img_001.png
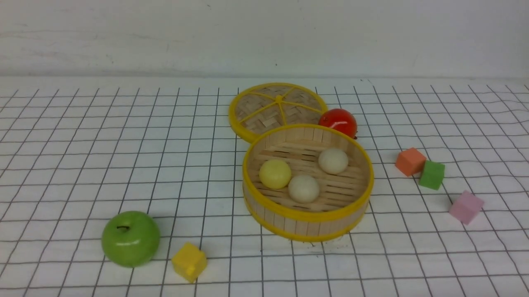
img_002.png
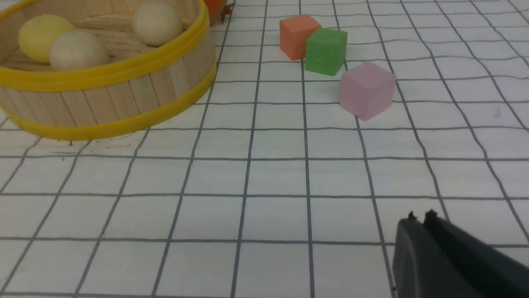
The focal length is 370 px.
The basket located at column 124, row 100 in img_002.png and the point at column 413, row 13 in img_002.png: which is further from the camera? the point at column 413, row 13 in img_002.png
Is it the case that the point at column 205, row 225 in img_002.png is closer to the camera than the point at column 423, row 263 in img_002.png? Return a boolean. false
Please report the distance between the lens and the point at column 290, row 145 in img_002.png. 12.5 inches
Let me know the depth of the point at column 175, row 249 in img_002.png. 9.9 inches
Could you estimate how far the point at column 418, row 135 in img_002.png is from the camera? 12.6 inches
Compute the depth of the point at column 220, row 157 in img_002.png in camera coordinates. 12.3 inches
